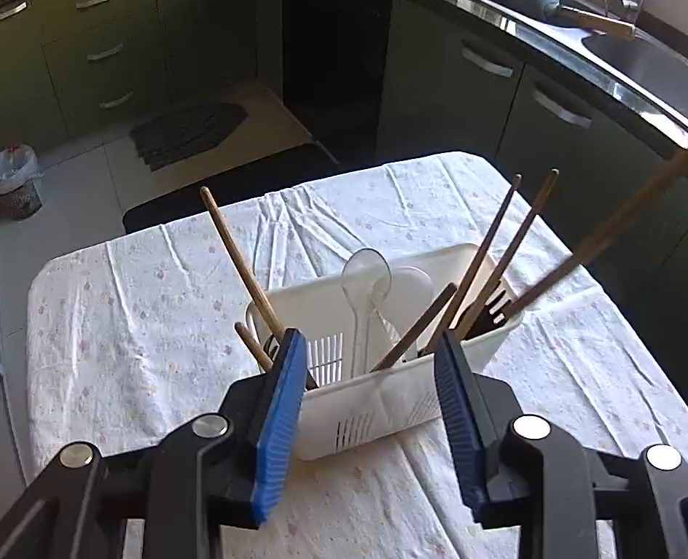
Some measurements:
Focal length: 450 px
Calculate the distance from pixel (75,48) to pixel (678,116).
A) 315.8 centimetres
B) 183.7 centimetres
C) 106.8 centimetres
B)
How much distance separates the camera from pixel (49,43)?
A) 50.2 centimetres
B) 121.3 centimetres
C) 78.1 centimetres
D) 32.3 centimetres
B)
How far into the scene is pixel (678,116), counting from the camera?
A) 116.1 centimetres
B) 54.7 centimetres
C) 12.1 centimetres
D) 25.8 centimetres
B)
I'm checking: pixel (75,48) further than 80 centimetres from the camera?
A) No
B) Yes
B)
